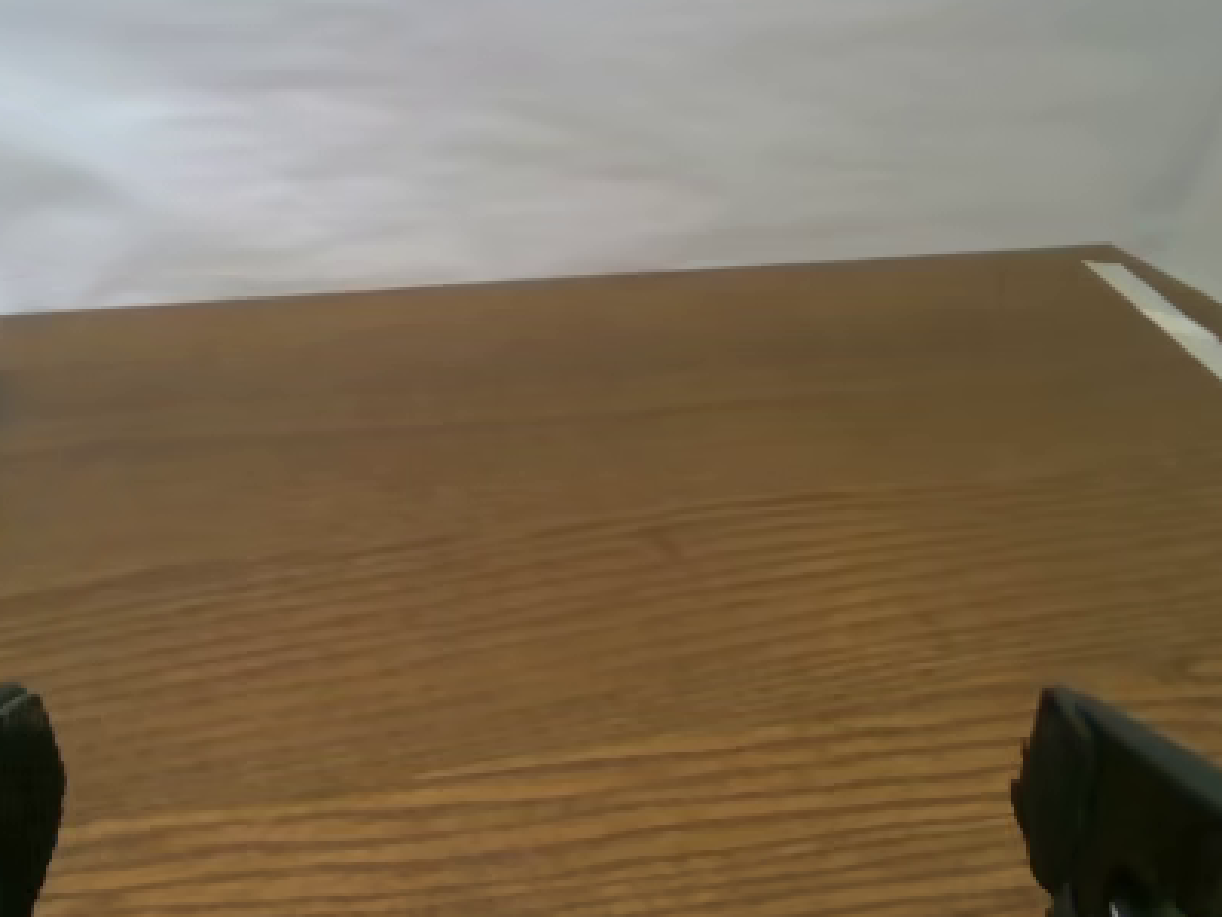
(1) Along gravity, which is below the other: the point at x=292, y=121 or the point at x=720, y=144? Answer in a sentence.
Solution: The point at x=720, y=144 is lower.
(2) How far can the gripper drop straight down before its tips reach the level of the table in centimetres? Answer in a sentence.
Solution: The tips are 17.8 centimeters up.
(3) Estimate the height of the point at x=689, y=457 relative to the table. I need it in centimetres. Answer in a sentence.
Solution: It's 0.0 centimeters up.
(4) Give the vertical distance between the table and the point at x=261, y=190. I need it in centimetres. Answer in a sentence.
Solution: Its height is 6.6 centimeters.
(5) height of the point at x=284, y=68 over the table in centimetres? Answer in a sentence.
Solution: It's 13.5 centimeters up.
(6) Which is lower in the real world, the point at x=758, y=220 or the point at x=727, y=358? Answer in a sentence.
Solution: The point at x=727, y=358 is lower.
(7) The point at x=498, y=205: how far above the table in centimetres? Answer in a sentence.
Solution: Its height is 5.1 centimeters.
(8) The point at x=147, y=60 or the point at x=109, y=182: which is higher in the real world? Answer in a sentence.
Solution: The point at x=147, y=60 is higher.
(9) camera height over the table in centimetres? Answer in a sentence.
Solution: It's 25.4 centimeters up.
